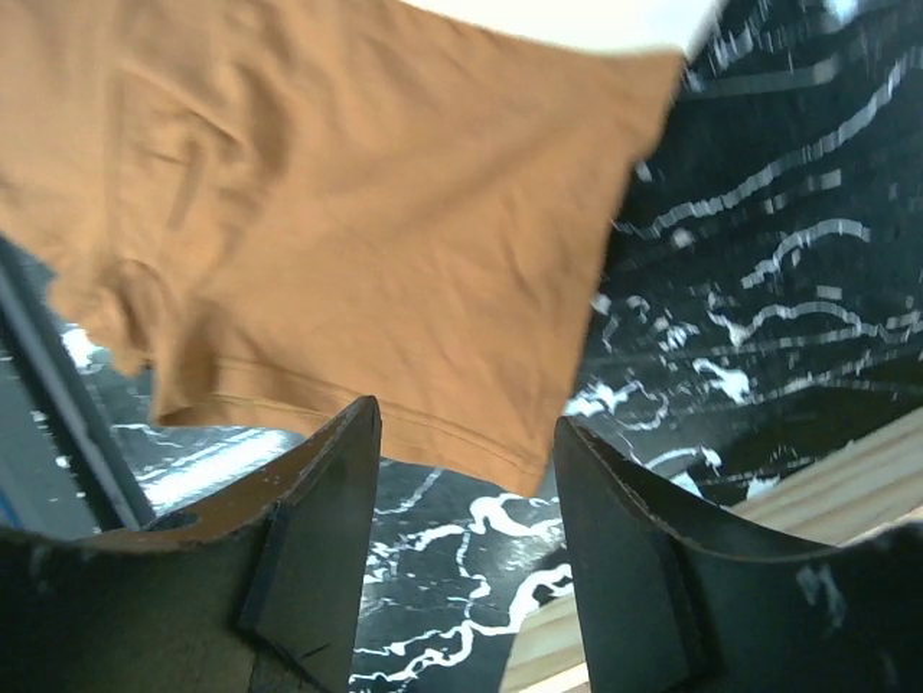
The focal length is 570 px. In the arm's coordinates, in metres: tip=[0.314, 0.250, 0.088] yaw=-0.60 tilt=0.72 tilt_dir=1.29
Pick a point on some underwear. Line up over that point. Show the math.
Underwear: at (303, 205)
Going straight down, the gripper lands at: (515, 364)
Offset right in the picture ≈ -0.087 m
Offset up in the picture ≈ 0.063 m
Picture right, in the arm's axes = (cos(yaw), sin(yaw)) = (cos(-0.60), sin(-0.60)) = (0.825, -0.565)
Picture up, in the arm's axes = (-sin(yaw), cos(yaw)) = (0.565, 0.825)
Move = offset right × picture right + offset up × picture up = -0.087 × (0.825, -0.565) + 0.063 × (0.565, 0.825) = (-0.036, 0.101) m
New position = tip + move = (0.314, 0.250) + (-0.036, 0.101) = (0.278, 0.351) m
Length of the move = √((-0.036)² + 0.101²) = 0.107 m
Lined up to begin with (within 0.02 m)? 0.107 ≥ 0.02, so no
